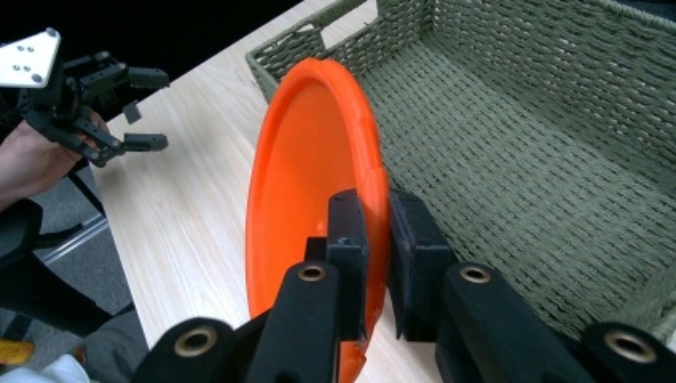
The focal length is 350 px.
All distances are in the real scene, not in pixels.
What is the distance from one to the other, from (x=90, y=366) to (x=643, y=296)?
1.955 feet

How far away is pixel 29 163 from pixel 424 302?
0.470 meters

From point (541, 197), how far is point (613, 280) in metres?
0.090

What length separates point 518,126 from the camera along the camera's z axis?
0.380 metres

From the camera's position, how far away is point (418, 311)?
0.075 metres

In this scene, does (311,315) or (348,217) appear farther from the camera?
(348,217)

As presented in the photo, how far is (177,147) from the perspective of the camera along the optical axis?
0.489m

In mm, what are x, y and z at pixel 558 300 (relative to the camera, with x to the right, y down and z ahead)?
(185, 92, 288)

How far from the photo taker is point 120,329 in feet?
1.515

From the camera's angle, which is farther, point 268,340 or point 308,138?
point 308,138

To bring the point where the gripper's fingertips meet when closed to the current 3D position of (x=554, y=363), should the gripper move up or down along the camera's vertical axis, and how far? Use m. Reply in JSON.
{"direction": "down", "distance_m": 0.017}

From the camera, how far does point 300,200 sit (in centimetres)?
21.8

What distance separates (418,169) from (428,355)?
0.185 m

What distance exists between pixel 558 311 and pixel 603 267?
0.187 ft

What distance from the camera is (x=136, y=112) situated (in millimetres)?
548

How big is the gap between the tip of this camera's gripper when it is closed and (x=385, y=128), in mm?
320

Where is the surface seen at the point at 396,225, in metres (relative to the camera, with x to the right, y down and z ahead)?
(0.014, 0.008, 0.085)

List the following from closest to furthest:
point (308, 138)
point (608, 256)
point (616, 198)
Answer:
1. point (308, 138)
2. point (608, 256)
3. point (616, 198)

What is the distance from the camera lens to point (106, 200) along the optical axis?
46.7cm

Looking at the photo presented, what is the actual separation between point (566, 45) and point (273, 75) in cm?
30.2

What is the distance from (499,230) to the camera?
0.329 m

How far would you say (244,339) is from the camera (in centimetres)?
6.1

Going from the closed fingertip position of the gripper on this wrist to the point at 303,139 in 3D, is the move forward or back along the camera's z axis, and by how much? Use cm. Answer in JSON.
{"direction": "forward", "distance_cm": 9.3}

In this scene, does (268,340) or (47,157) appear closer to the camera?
(268,340)

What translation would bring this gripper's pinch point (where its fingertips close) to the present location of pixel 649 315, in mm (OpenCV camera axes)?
(203, 77, 121)

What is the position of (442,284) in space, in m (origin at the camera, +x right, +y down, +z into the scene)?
(0.022, 0.020, 0.073)

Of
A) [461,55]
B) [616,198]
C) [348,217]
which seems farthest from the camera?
[461,55]
